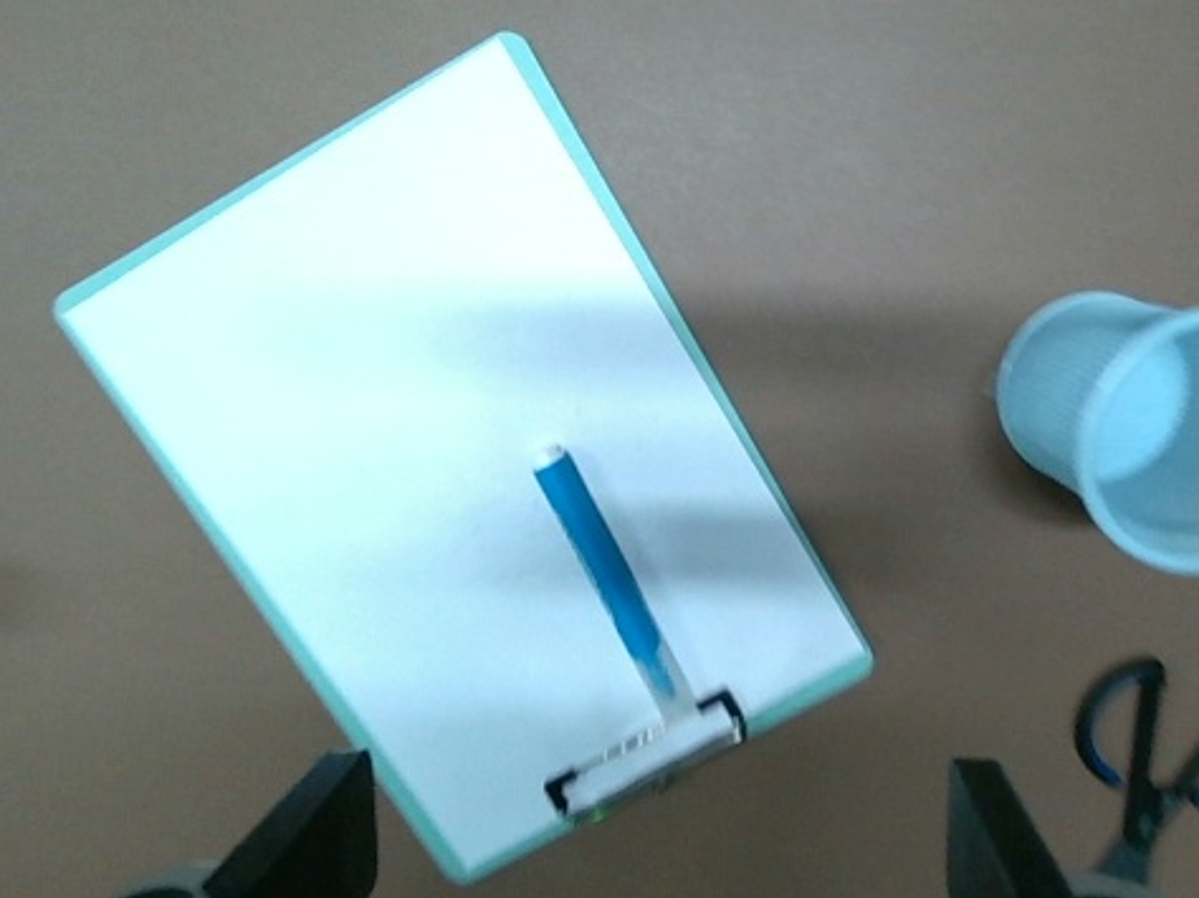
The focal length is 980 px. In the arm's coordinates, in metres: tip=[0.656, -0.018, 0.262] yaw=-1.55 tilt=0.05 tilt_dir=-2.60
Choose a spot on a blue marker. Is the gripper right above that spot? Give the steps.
Blue marker: pixel (562, 484)
Going straight down, the gripper lands at: (687, 470)
Error right in the picture ≈ -0.051 m
Error up in the picture ≈ -0.002 m
Picture right, in the arm's axes = (cos(yaw), sin(yaw)) = (cos(-1.55), sin(-1.55)) = (0.021, -1.000)
Picture up, in the arm's axes = (-sin(yaw), cos(yaw)) = (1.000, 0.021)
Move = error right * picture right + error up * picture up = -0.051 * (0.021, -1.000) + (-0.002) * (1.000, 0.021) = (-0.003, 0.051) m
New position = tip + move = (0.656, -0.018) + (-0.003, 0.051) = (0.653, 0.033) m
Length of the move = sqrt((-0.003)^2 + 0.051^2) = 0.051 m
Lined up (within 0.02 m)? 0.051 >= 0.02, so no
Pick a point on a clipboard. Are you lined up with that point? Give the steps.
Clipboard: pixel (350, 352)
Going straight down, the gripper lands at: (687, 470)
Error right in the picture ≈ -0.138 m
Error up in the picture ≈ 0.052 m
Picture right, in the arm's axes = (cos(yaw), sin(yaw)) = (cos(-1.55), sin(-1.55)) = (0.021, -1.000)
Picture up, in the arm's axes = (-sin(yaw), cos(yaw)) = (1.000, 0.021)
Move = error right * picture right + error up * picture up = -0.138 * (0.021, -1.000) + 0.052 * (1.000, 0.021) = (0.049, 0.139) m
New position = tip + move = (0.656, -0.018) + (0.049, 0.139) = (0.705, 0.121) m
Length of the move = sqrt(0.049^2 + 0.139^2) = 0.147 m
Lined up (within 0.02 m)? 0.147 >= 0.02, so no
